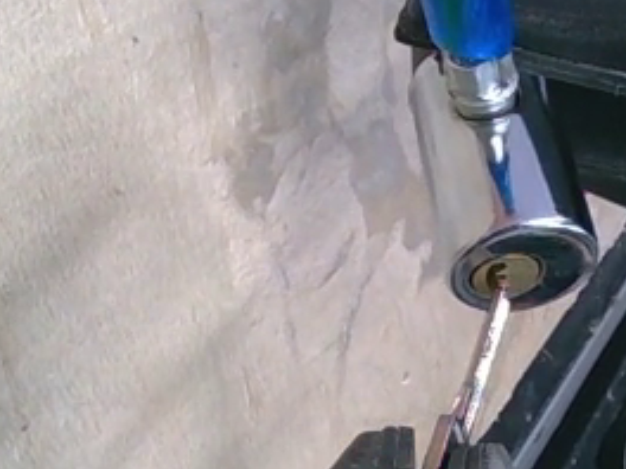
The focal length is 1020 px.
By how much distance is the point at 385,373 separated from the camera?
0.822 feet

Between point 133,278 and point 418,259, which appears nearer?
point 133,278

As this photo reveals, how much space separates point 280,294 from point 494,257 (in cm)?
7.8

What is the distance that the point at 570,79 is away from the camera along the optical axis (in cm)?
16.0

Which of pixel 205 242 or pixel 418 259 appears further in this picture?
pixel 418 259

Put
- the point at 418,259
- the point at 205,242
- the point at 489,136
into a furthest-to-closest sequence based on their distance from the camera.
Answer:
the point at 418,259 → the point at 205,242 → the point at 489,136

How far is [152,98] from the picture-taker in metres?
0.197

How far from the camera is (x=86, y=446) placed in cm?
18.0

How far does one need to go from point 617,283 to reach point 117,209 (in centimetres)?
23.1

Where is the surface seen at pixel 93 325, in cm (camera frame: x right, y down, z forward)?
(-3.7, 1.6, 18.3)

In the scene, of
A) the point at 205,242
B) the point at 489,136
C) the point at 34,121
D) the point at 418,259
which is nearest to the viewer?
the point at 489,136

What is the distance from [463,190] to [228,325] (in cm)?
7.2

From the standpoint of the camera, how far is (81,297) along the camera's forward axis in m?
0.182

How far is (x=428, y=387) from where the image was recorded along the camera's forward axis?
265 millimetres

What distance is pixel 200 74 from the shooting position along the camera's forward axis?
206mm

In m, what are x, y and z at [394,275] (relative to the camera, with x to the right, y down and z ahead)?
(0.021, 0.010, 0.255)

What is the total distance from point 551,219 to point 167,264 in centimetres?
7.9

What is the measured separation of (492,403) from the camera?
0.961 ft

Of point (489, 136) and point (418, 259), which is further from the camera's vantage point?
point (418, 259)

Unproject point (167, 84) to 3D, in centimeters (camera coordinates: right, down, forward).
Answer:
(-2.6, -2.8, 20.0)

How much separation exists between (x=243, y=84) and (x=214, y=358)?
0.185 feet

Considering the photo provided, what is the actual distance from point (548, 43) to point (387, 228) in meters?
0.102

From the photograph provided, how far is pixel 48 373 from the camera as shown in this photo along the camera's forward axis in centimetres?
17.6
